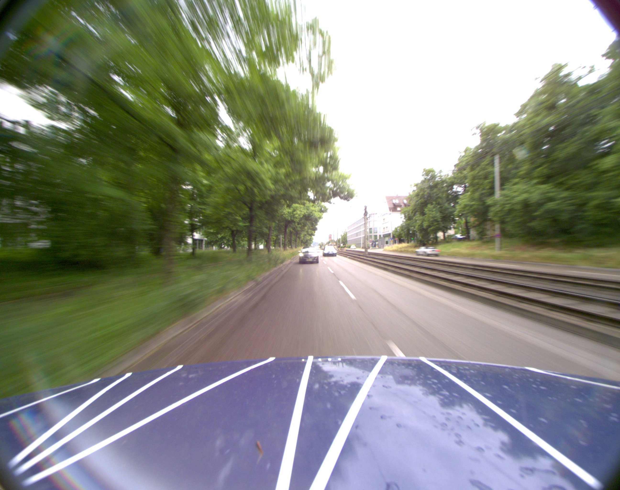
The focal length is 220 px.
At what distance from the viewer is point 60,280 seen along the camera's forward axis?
327 inches

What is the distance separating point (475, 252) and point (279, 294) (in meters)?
26.5

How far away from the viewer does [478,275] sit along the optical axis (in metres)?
11.1

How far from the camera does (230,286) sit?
5938 mm

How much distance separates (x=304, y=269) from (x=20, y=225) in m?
13.5

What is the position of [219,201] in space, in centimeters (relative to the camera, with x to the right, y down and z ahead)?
(-628, -316, 1490)

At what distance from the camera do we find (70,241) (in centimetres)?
855

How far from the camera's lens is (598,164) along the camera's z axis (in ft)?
51.9

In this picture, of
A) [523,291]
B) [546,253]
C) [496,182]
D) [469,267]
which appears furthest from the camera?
[496,182]

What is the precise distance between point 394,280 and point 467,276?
387cm

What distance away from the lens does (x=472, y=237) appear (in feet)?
156

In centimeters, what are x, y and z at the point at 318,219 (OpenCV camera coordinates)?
(93, -355, 2820)

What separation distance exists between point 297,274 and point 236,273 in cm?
460

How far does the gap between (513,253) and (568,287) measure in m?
15.9

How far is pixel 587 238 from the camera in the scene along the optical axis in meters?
16.6

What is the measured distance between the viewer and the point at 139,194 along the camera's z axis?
404 cm

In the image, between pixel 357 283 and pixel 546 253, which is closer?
pixel 357 283

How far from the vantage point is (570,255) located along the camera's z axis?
1571 cm

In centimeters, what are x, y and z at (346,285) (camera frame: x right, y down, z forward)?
(148, 157, 909)

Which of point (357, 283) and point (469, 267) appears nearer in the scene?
point (357, 283)

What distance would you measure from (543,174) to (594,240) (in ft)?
22.2

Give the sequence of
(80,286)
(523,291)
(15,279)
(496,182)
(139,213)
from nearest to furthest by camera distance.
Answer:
1. (523,291)
2. (80,286)
3. (15,279)
4. (139,213)
5. (496,182)
